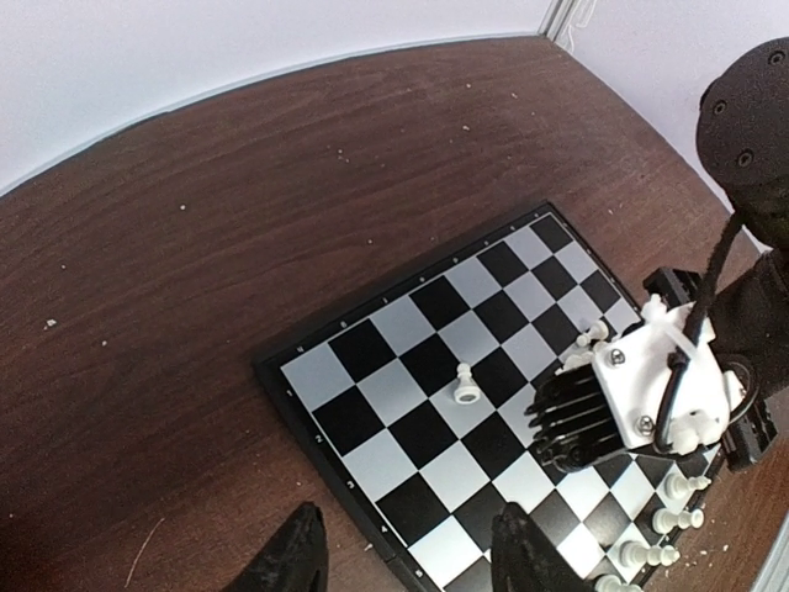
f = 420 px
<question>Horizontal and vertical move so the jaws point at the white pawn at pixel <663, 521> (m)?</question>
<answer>Right by 0.178 meters, down by 0.143 meters</answer>
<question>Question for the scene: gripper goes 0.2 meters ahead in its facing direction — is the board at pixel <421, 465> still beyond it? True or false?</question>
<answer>False</answer>
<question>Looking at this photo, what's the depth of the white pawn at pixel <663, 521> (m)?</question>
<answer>0.226 meters</answer>
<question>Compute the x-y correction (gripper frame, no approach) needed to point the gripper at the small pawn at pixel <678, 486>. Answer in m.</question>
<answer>Right by 0.196 meters, down by 0.131 meters</answer>
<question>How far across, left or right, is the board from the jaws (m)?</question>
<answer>Right by 0.006 meters</answer>
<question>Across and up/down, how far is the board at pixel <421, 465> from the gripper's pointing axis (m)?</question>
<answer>Right by 0.006 meters, down by 0.091 meters</answer>
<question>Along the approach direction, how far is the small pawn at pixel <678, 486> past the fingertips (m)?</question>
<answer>0.103 meters</answer>
